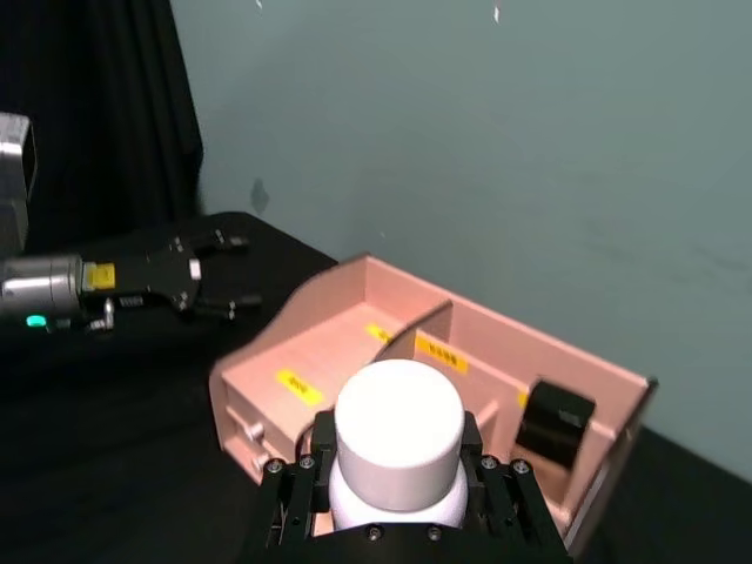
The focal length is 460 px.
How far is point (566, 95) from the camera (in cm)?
43.5
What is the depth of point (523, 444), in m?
0.293
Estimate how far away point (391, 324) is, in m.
0.458
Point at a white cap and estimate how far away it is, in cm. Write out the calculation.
Pixel: (397, 411)
Opposite edges: (399, 360), (399, 510)
Span in pixels = 510 − 360 = 150 px
Real span ≈ 4.2 cm
Distance = focal length × real span / span in pixels = 460 × 4.2 / 150 = 12.9 cm
